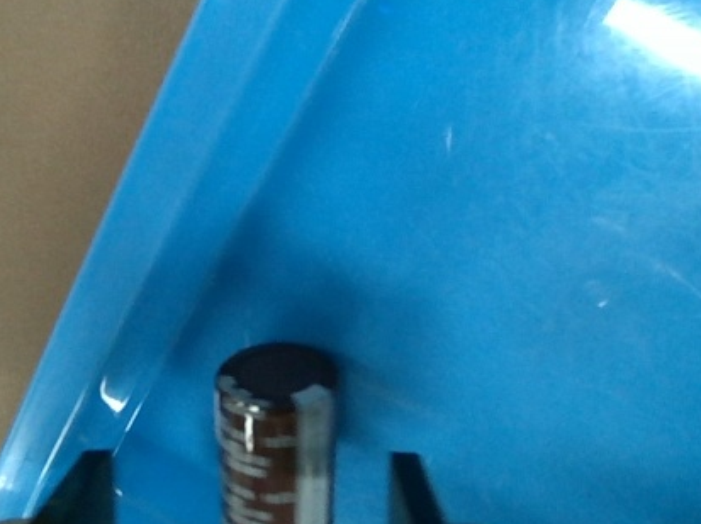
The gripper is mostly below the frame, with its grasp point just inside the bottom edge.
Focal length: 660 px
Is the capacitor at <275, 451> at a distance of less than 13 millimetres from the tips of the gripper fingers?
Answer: Nope
